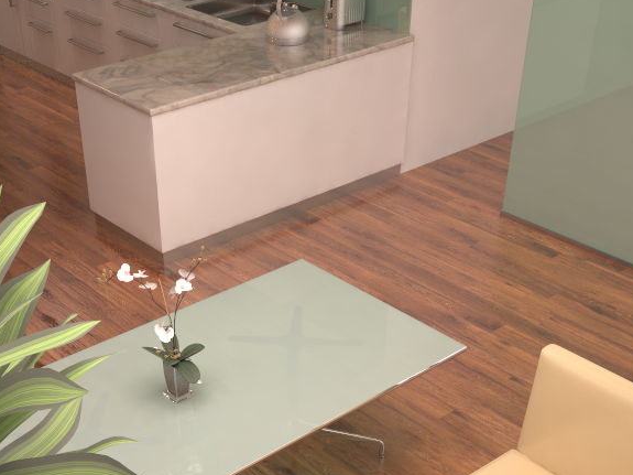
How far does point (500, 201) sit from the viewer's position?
20.5 feet

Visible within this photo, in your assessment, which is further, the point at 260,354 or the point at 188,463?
the point at 260,354

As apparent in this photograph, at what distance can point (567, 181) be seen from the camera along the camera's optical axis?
5.64 m

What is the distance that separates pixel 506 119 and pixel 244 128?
8.10 ft

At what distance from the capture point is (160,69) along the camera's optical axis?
5.54 metres

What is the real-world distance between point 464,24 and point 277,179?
66.1 inches

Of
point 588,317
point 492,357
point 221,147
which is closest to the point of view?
point 492,357

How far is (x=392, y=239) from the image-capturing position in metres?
5.74

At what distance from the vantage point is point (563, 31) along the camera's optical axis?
5.42 meters

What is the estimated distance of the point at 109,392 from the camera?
11.1 ft

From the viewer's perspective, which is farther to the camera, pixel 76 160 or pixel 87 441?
pixel 76 160

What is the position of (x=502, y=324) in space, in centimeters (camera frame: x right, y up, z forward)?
(93, -44, 493)

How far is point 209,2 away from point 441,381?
350 cm

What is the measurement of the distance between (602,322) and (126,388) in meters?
2.63

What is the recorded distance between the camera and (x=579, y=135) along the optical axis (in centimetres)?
551

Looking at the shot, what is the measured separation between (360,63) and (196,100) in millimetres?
1201

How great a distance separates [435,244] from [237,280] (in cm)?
120

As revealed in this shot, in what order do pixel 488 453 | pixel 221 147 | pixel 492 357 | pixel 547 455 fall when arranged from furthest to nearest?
pixel 221 147
pixel 492 357
pixel 488 453
pixel 547 455

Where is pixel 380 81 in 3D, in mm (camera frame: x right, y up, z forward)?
(377, 920, 6099)

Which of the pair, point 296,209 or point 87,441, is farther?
point 296,209

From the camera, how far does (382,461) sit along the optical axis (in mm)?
3945

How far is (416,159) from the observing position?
6660 millimetres

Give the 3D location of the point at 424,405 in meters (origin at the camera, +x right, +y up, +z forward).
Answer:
(0.48, -0.74, 4.31)
